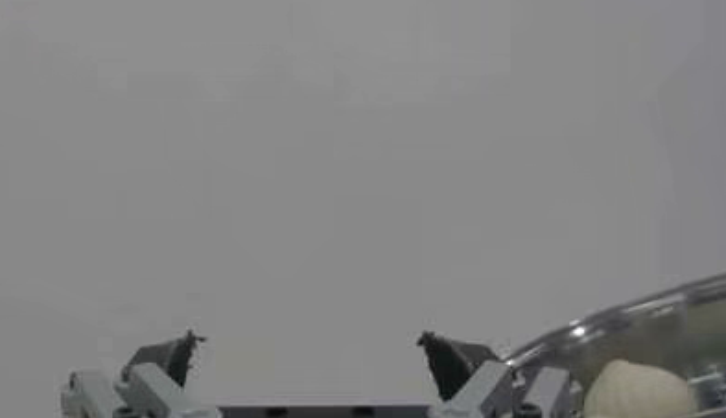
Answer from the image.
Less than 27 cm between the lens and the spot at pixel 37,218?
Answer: No
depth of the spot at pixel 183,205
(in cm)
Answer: 70.6 cm
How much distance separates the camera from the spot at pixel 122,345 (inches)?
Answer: 26.5 in
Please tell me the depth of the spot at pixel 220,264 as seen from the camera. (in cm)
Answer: 70.5 cm
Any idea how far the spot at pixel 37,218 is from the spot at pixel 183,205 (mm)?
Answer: 172 mm
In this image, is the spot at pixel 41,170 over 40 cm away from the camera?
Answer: Yes
